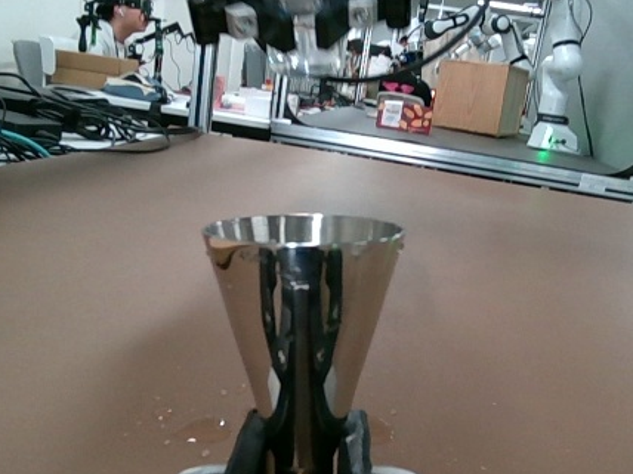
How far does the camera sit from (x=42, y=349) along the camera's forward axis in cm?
30.7

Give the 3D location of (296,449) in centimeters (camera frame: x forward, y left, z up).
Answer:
(12.6, 0.4, -4.6)

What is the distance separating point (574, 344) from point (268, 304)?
1.159ft

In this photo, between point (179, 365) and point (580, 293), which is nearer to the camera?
point (179, 365)

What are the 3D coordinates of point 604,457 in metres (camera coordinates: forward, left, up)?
(0.273, -0.140, -0.107)

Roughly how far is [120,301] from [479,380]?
0.756ft

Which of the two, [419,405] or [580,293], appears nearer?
[419,405]

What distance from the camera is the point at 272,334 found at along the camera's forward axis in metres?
0.12

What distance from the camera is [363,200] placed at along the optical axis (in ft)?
2.67

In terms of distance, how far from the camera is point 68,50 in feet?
7.77

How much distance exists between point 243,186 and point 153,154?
0.783 feet

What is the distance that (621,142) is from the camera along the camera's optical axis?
1967mm

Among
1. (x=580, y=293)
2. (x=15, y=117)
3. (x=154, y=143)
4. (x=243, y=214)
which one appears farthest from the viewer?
(x=154, y=143)

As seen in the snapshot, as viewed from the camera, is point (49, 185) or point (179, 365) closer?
point (179, 365)

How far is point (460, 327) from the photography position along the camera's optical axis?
40.9cm

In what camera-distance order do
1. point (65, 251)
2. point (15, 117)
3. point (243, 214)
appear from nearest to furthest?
point (65, 251) → point (243, 214) → point (15, 117)

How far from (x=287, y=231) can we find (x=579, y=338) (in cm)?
33.5

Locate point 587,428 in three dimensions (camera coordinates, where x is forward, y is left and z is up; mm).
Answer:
(295, -143, -101)

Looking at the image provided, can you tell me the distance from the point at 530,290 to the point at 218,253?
0.45 metres

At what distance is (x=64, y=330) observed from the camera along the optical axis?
1.081ft

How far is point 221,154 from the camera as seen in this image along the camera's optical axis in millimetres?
1038

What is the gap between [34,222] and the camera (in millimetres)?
515

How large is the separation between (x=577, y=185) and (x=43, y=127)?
4.793ft
